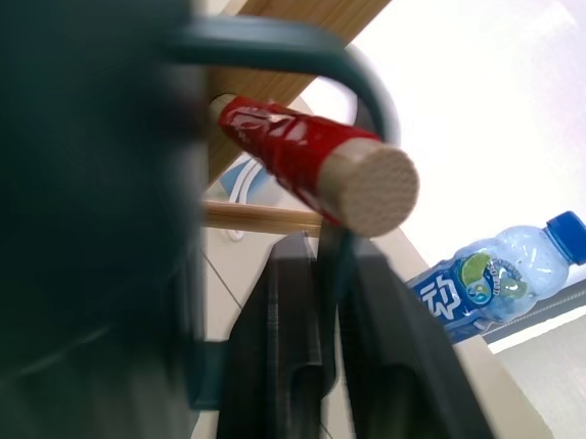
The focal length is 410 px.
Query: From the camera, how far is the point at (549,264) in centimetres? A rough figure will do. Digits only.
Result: 31
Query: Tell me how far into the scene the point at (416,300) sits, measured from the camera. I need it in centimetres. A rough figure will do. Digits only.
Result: 7
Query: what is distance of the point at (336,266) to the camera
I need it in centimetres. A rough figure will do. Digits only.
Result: 7
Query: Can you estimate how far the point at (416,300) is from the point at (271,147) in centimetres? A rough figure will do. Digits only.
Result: 4
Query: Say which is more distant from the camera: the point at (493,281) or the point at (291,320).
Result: point at (493,281)
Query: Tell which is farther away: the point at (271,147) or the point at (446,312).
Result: point at (446,312)
